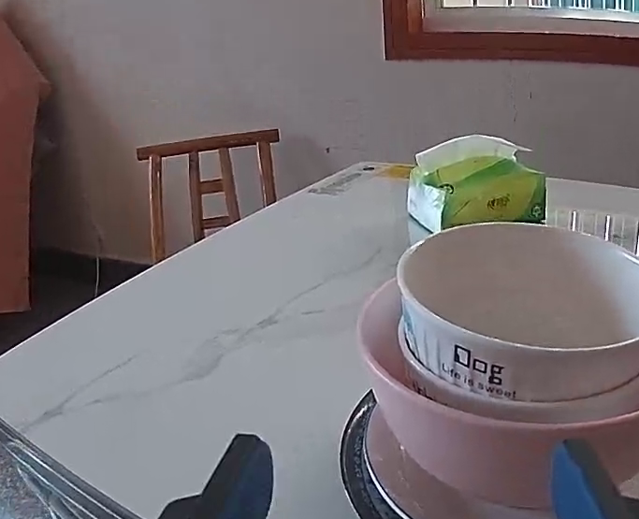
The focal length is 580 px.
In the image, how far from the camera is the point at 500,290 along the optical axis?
24.7 centimetres

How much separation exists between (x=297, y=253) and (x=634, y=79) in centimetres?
96.4

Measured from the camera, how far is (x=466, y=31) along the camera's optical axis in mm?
1279

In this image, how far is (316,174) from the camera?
5.405 feet

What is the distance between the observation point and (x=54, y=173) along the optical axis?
2320 millimetres

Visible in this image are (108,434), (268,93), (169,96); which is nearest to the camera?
(108,434)

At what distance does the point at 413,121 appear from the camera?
56.53 inches

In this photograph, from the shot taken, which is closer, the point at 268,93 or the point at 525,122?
the point at 525,122

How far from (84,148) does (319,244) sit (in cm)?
185.6

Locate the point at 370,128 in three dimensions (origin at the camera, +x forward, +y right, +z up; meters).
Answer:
(1.509, 0.132, 0.352)

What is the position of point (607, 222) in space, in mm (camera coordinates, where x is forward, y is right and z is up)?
(602, 330, 47)

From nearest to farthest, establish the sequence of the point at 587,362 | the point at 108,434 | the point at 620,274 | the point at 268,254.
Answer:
the point at 587,362 → the point at 620,274 → the point at 108,434 → the point at 268,254

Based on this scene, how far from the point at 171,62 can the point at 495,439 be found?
1843mm

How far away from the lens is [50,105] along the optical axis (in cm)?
218.1

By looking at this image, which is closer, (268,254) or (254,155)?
(268,254)

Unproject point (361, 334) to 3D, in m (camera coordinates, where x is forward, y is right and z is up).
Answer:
(0.231, 0.017, -0.030)

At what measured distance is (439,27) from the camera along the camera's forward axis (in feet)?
4.380

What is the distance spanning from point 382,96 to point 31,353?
46.69 inches

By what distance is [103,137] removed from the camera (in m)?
2.077

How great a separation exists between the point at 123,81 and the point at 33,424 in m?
1.793

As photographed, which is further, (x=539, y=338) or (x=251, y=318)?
(x=251, y=318)

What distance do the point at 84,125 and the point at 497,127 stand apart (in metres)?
1.594

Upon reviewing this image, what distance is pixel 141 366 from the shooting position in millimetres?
429
